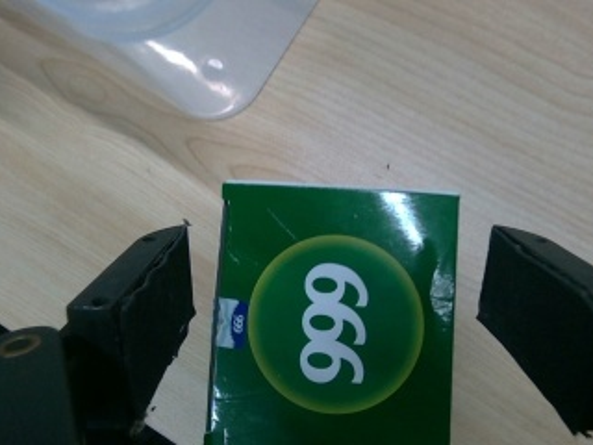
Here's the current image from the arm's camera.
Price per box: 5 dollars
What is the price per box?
5 dollars
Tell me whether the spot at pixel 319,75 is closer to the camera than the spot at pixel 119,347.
No
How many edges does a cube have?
A cube has 12 edges.
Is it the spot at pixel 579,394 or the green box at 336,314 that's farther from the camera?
The green box at 336,314, I'd say.
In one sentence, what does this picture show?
A shiny green box with large pale digits on it sits on a light wood-grain surface between two black gripper fingers.
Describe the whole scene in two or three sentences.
A glossy green box with a yellow-green circle and pale digits rests on a light wood-grain surface. Black gripper fingers are on either side of it. Part of a clear plastic item with a rounded corner is visible at the top left.
